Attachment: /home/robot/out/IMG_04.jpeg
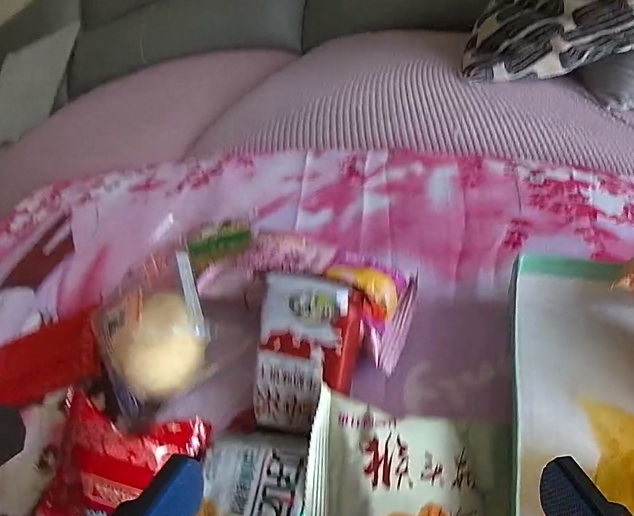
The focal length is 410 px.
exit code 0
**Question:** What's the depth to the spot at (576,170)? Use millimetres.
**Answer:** 294mm

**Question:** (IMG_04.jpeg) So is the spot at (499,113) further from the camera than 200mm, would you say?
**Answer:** yes

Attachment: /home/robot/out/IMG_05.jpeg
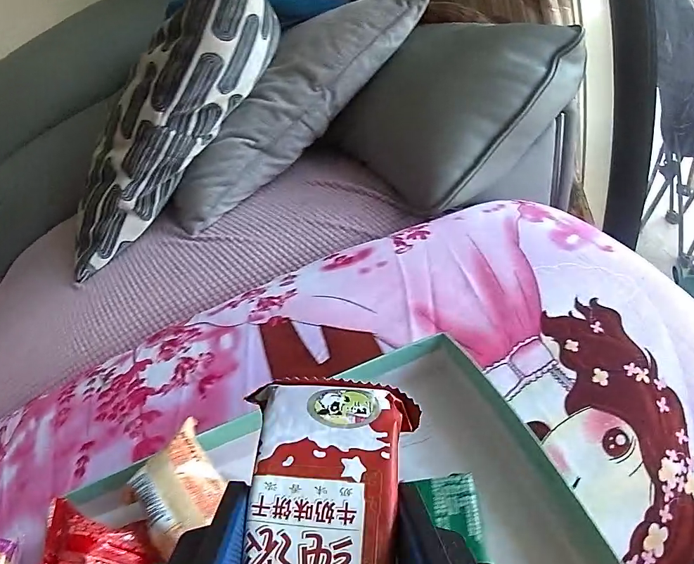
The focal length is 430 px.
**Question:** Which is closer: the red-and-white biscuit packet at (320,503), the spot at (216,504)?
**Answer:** the red-and-white biscuit packet at (320,503)

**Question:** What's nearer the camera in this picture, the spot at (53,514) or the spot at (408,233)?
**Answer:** the spot at (53,514)

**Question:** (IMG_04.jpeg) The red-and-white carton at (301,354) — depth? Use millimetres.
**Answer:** 163mm

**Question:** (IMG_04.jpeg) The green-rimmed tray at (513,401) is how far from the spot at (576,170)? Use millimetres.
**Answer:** 253mm

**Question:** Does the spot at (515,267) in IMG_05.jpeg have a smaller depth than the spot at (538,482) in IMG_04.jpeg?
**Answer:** no

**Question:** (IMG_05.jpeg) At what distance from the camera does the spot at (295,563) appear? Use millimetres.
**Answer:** 85mm

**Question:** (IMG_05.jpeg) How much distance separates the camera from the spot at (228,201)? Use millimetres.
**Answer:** 492mm

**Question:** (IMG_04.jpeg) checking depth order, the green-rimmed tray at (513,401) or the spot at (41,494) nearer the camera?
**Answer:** the green-rimmed tray at (513,401)

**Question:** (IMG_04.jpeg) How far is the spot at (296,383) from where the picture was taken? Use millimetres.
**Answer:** 164mm

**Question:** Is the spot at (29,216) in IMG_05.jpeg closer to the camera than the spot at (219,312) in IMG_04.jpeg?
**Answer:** no

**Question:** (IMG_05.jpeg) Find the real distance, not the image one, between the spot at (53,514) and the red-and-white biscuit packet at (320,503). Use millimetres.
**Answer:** 214mm

